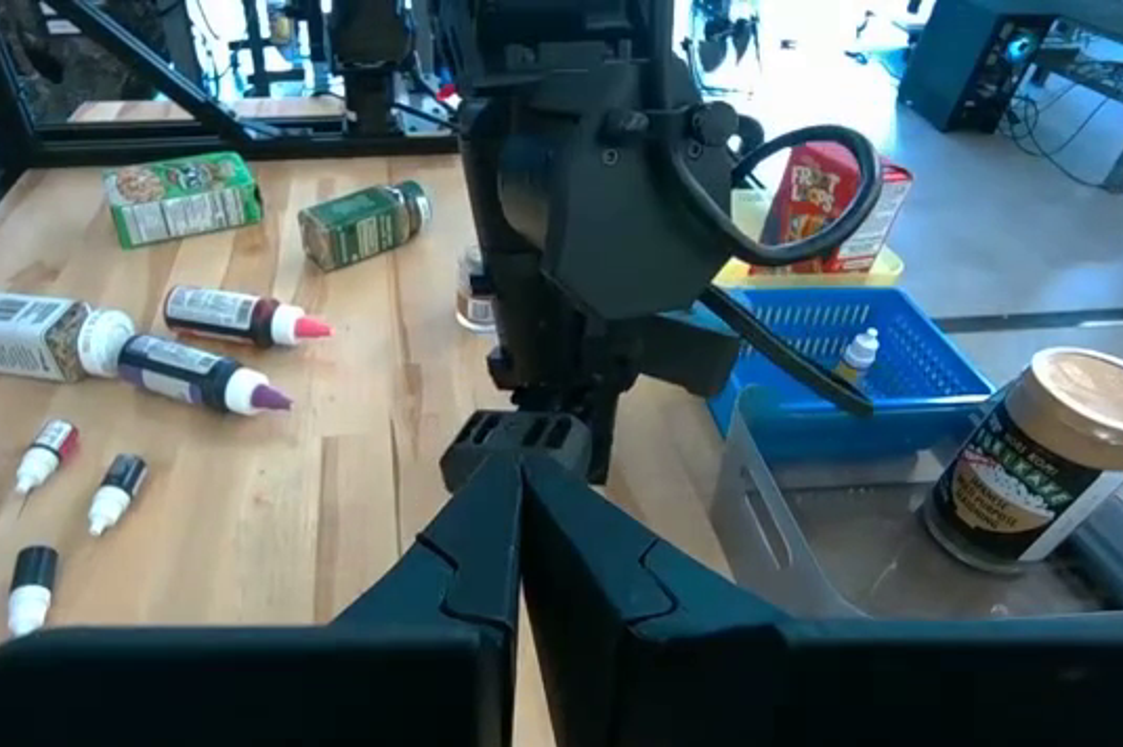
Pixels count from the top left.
Wiping the photo from its right edge toward its left edge, which gets reached sooner, the white cap at column 108, row 326 or the small green vial at column 359, row 223?
a: the white cap b: the small green vial
b
If the small green vial at column 359, row 223 and the white cap at column 108, row 326 were both pushed rightward across the camera's view, which of the white cap at column 108, row 326 or the small green vial at column 359, row 223 would be in the lead?
a: the white cap b: the small green vial
b
Pushed sideways the short way to the frame's border, which border does the blue tray at column 920, row 378 hit, left or right?
a: left b: right
b
Would a gripper entering from the left border of the photo reach the blue tray at column 920, row 378 sooner than one entering from the right border?
a: no b: yes
a
